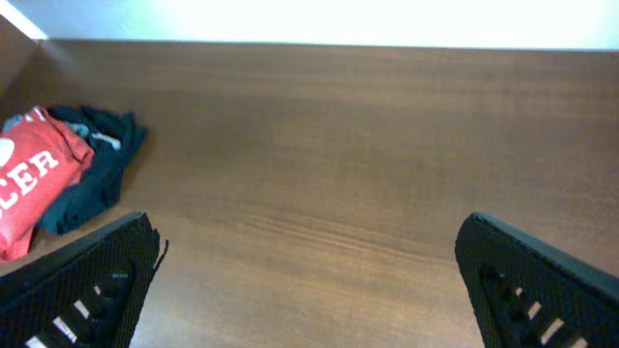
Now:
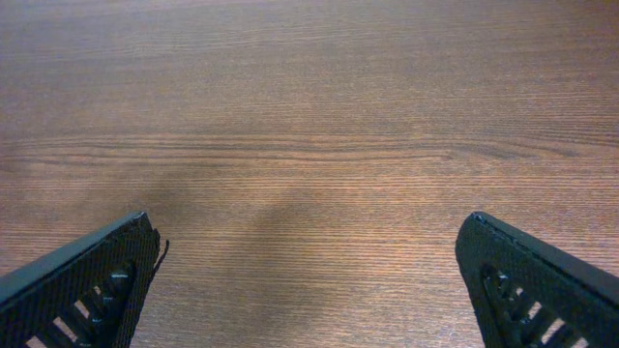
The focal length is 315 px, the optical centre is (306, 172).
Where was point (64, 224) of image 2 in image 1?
[261, 273]
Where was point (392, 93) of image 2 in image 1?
[459, 218]
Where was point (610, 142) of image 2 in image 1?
hidden
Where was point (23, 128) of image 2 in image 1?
[224, 196]
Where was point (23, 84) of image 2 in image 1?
[216, 156]
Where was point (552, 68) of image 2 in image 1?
[584, 218]
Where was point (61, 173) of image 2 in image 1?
[253, 237]
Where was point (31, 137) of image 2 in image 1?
[230, 205]
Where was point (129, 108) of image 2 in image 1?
[286, 194]
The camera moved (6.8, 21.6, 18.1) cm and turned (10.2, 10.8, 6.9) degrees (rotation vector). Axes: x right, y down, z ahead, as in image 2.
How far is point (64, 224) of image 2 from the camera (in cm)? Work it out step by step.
In image 1: (261, 273)
Lens distortion: small
Corrected for the turn = (261, 273) rotated by (-10.2, -10.8, -6.9) degrees = (210, 355)
Disparity in x = 210 − 64 = 146 px
Pixels from centre = 210 − 306 = -96 px
Depth = (focal length × move right − pixels from centre × move ahead) ÷ disparity = (315 × 6.8 − (-96) × 18.1) ÷ 146 = (2142 − (-1737.6)) ÷ 146 = 3879.6 ÷ 146 = 26.6 cm
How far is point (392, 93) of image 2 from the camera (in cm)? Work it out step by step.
In image 1: (459, 218)
Lens distortion: small
Corrected for the turn = (459, 218) rotated by (-10.2, -10.8, -6.9) degrees = (403, 257)
Disparity in y = 257 − 93 = 164 px
Pixels from centre = 257 − 172 = 85 px
Depth = (focal length × move down − pixels from centre × move ahead) ÷ disparity = (315 × 21.6 − 85 × 18.1) ÷ 164 = (6804 − 1538.5) ÷ 164 = 5265.5 ÷ 164 = 32.1 cm
